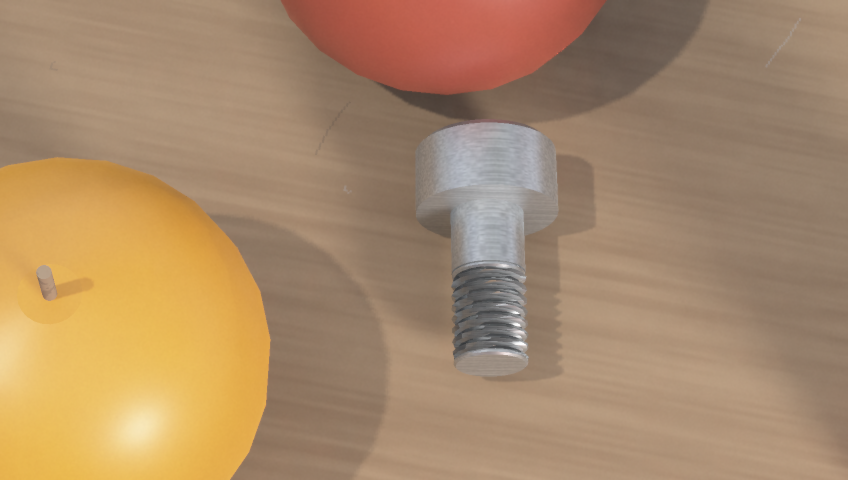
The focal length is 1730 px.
Operator: Can you tell me which is farther away, the spot at (x=220, y=306) or the bolt at (x=486, y=229)? Reply in plain English.
Robot: My answer is the bolt at (x=486, y=229).
Operator: How much distance separates the camera from the spot at (x=332, y=307)? A rough figure will do. Reply in plain English.
Robot: Around 37cm.
Operator: 80cm — is the spot at (x=291, y=77) closer than that to the camera? Answer yes or no.
Robot: Yes
Operator: how far away is the spot at (x=552, y=34) from the camera in this shot
A rough figure will do. Reply in plain English.
Robot: Roughly 35cm.
